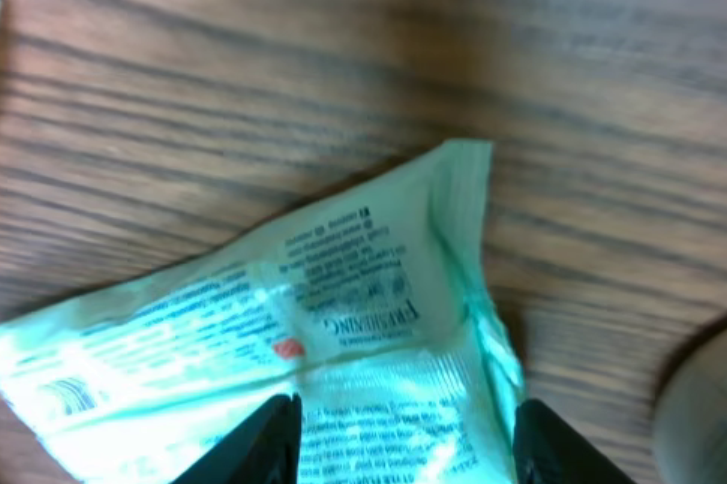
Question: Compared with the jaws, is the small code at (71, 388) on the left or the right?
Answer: Going by the photo, left.

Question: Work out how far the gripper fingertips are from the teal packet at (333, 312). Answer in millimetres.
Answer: Roughly 27 millimetres.

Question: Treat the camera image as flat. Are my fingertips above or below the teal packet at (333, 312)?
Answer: In the camera image, the fingertips are below the teal packet at (333, 312).

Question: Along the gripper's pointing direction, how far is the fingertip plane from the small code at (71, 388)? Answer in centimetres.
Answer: I'd say 1.8 centimetres.

